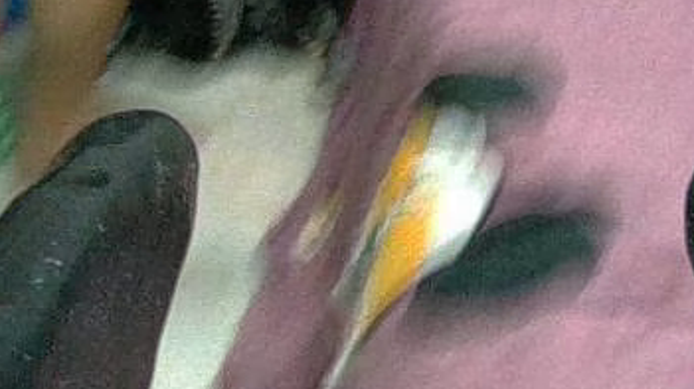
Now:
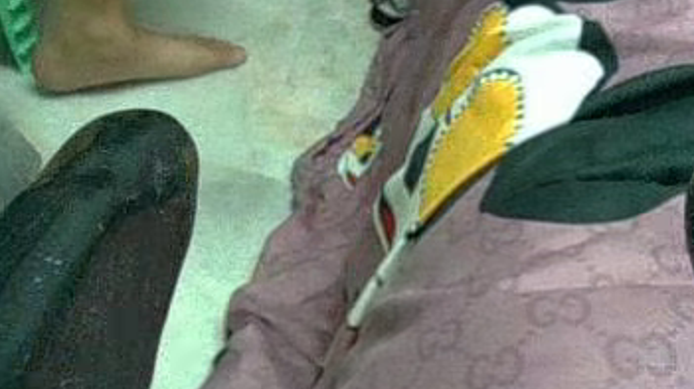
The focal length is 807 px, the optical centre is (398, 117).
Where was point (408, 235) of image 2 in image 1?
[361, 328]
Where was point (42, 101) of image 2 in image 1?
hidden
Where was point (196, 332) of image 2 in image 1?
out of view
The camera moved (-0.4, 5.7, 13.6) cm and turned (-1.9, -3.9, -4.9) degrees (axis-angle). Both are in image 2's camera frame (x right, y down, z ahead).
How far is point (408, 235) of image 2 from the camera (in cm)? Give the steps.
Same point in image 1: (361, 328)
Lens distortion: small
Corrected for the turn = (361, 328) rotated by (1.9, 3.9, 4.9) degrees = (399, 298)
Disparity in y = 298 - 235 = 63 px
Pixels from centre = 298 - 117 = 181 px
Depth = (focal length * move down - pixels from centre * move ahead) / disparity = (807 * 5.7 - 181 * 13.6) / 63 = (4599.9 - 2461.6) / 63 = 2138.3 / 63 = 33.9 cm
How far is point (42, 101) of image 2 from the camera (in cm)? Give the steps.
Same point in image 1: hidden, so can't triangulate
Estimated depth ≈ 92.8 cm
